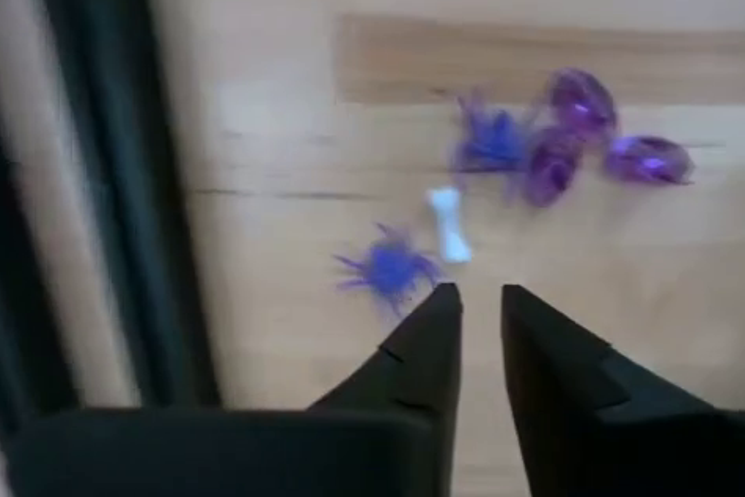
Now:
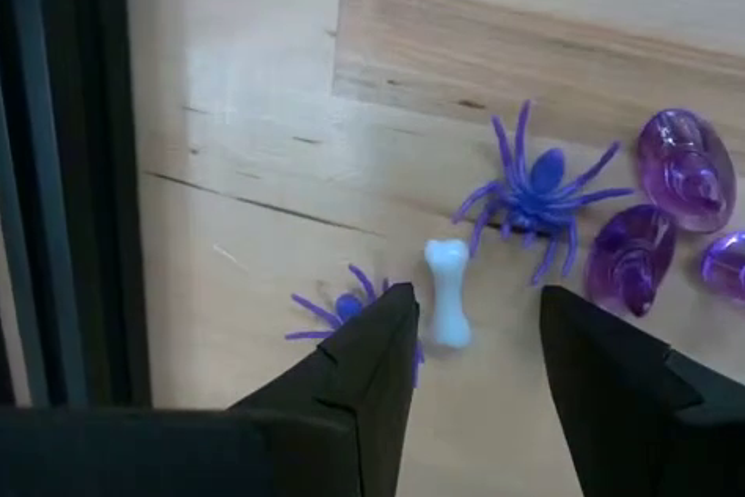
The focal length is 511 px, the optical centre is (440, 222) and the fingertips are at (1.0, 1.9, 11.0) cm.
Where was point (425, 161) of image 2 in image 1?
[414, 137]
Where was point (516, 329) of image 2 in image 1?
[500, 240]
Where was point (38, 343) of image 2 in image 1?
[140, 341]
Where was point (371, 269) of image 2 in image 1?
[388, 222]
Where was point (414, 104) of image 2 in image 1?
[399, 99]
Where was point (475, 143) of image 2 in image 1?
[448, 117]
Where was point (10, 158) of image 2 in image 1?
[108, 207]
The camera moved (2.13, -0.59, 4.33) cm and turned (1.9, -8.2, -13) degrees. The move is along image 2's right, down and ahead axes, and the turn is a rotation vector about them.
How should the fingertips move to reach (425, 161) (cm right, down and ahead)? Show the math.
In image 1: (414, 137)
Lens distortion: small
Without the rotation = (414, 137) rotated by (-1.9, 8.2, 13) degrees = (505, 158)
Parallax in x = 505 - 425 = 80 px
Pixels from centre = 505 - 440 = 65 px
Depth = (focal length * move right - pixels from centre * move ahead) / parallax = (511 * 2.13 - 65 * 4.33) / 80 = (1088.43 - 281.45) / 80 = 806.98 / 80 = 10.1 cm
Right of the camera = (x - centre x) * depth / focal length = (425 - 440) * 10.1 / 511 = -0.3 cm
Down from the camera = (y - centre y) * depth / focal length = (161 - 222) * 10.1 / 511 = -1.2 cm
From the fingertips = (right, down, depth) - fingertips = (-0.3, -1.2, 10.1) - (1.0, 1.9, 11.0) = (-1.3, -3.1, -0.9) cm
Between the fingers? no
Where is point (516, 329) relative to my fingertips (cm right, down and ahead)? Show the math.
In image 1: (500, 240)
Lens distortion: small
Without the rotation = (500, 240) rotated by (-1.9, 8.2, 13) degrees = (568, 279)
Parallax in x = 568 - 516 = 52 px
Pixels from centre = 568 - 440 = 128 px
Depth = (focal length * move right - pixels from centre * move ahead) / parallax = (511 * 2.13 - 128 * 4.33) / 52 = (1088.43 - 554.24) / 52 = 534.19 / 52 = 10.3 cm
Right of the camera = (x - centre x) * depth / focal length = (516 - 440) * 10.3 / 511 = 1.5 cm
Down from the camera = (y - centre y) * depth / focal length = (329 - 222) * 10.3 / 511 = 2.2 cm
From the fingertips = (right, down, depth) - fingertips = (1.5, 2.2, 10.3) - (1.0, 1.9, 11.0) = (0.5, 0.3, -0.7) cm
Between the fingers? yes
